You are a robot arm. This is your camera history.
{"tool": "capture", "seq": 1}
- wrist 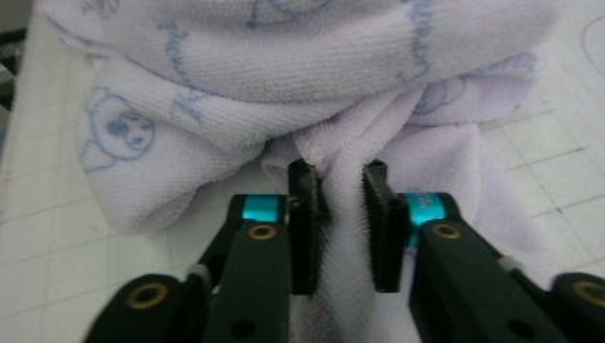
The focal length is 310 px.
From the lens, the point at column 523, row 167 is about 120mm away.
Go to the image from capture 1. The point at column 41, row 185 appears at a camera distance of 133mm.
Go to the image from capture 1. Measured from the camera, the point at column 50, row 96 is 157mm away.
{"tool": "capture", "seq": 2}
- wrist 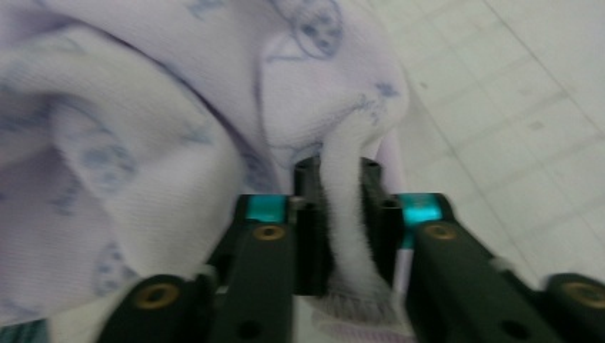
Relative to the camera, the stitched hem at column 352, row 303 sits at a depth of 83mm.
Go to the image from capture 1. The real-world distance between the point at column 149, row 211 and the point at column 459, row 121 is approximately 108mm.
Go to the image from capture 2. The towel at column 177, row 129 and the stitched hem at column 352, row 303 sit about 83mm from each other.
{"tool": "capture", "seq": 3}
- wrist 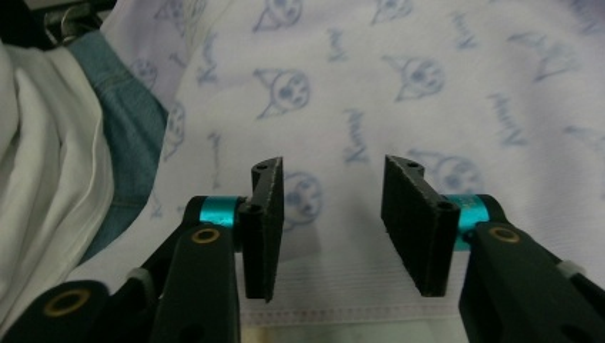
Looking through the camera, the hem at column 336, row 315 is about 130mm away.
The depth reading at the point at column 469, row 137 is 169mm.
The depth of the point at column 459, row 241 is 77mm.
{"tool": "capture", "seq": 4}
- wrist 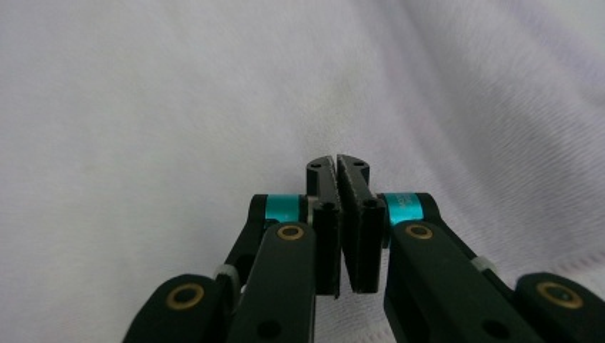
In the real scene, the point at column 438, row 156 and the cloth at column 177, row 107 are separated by 143mm, point to point.
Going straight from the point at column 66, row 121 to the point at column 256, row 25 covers 124mm.
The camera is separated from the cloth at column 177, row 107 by 177mm.
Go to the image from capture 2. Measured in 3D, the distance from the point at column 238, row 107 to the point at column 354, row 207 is 58mm.
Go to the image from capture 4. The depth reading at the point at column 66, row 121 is 179mm.
